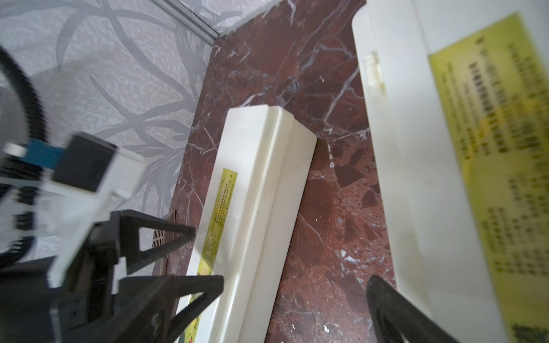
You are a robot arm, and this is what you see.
For point (143, 15) versus point (324, 145), the deeper object is point (143, 15).
For point (208, 101) versus point (383, 71), the deeper object is point (208, 101).
For point (131, 103) versus point (355, 327), the deeper object is point (131, 103).
From the viewpoint of this photo, point (284, 28) is 33.1 centimeters away.
Taking depth into account, point (208, 101) and point (131, 103) are 19.8 centimeters apart.
